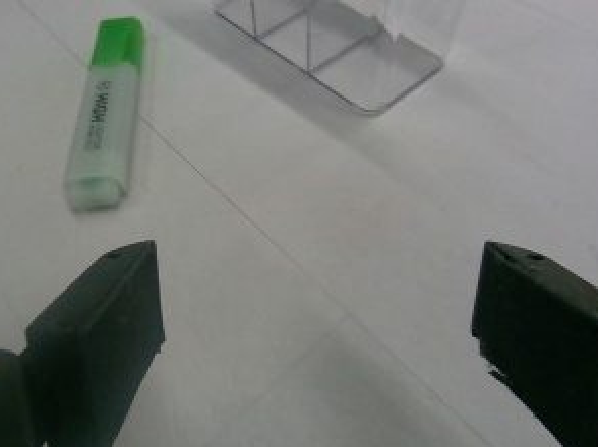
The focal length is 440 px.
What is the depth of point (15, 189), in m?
0.20
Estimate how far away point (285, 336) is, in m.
0.16
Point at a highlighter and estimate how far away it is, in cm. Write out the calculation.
Position in the image: (102, 112)
Edge pixels: (81, 111), (137, 119)
Span in the image = sqrt((137 - 81)**2 + (119 - 111)**2) = 57 px
Physical span ~ 2.5 cm
Distance = focal length * physical span / span in the image = 440 * 2.5 / 57 = 19.3 cm
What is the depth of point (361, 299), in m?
0.16
